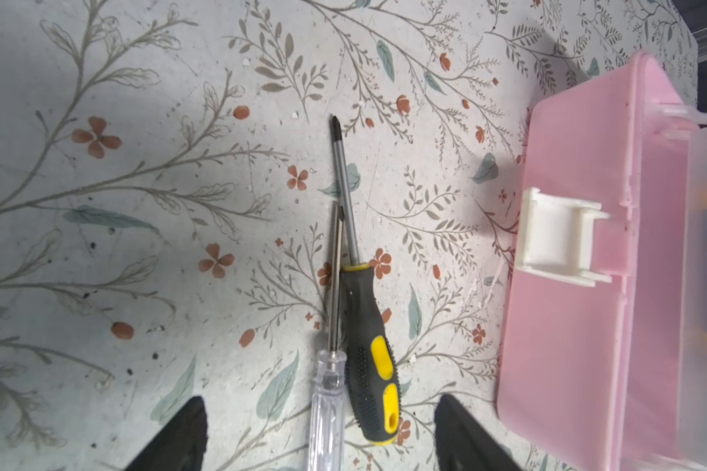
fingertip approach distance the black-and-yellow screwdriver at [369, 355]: 5.1 cm
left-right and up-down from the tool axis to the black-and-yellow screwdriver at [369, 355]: right 2.6 cm and down 3.1 cm
